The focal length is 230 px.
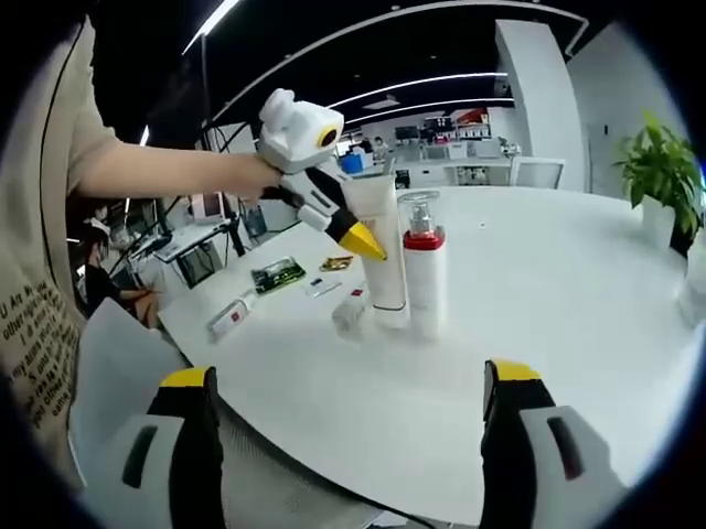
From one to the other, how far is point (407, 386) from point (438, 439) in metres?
0.069

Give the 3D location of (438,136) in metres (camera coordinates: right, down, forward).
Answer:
(1.970, -2.882, 4.368)

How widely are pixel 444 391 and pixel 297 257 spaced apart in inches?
19.83

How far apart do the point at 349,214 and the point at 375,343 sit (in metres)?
0.159

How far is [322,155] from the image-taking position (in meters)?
0.230

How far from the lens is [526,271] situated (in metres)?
0.315

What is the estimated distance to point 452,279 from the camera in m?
0.358

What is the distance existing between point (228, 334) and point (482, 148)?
3289 mm

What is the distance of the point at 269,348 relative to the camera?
1.006 ft

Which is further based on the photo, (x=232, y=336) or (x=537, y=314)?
(x=232, y=336)

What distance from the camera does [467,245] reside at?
454 mm

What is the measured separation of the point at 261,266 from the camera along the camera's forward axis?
0.619m

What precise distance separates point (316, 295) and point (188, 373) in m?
0.334

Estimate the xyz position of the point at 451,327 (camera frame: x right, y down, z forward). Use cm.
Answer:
(12.8, 8.0, 26.6)

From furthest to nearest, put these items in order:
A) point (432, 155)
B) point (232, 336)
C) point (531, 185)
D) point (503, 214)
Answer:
point (432, 155), point (531, 185), point (503, 214), point (232, 336)

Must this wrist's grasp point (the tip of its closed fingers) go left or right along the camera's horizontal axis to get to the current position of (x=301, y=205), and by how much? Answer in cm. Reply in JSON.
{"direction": "left", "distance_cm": 6.0}

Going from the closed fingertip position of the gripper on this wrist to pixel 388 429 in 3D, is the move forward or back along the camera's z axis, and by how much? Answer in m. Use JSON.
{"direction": "forward", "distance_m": 0.042}

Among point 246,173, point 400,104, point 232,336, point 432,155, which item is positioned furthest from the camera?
point 400,104

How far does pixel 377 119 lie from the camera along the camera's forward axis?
16.852 ft

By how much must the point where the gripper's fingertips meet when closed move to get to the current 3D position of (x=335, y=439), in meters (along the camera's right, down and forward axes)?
(-0.025, 0.106, 0.042)

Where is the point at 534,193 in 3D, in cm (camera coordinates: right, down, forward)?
(78.2, -30.2, 72.3)

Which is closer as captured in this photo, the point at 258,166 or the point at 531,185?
the point at 258,166

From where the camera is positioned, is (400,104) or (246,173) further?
(400,104)

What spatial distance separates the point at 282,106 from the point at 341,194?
11.8 centimetres

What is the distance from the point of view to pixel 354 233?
22.9 centimetres

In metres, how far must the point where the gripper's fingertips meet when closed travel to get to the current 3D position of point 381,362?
0.135

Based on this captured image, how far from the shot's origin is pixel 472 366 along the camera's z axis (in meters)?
0.205
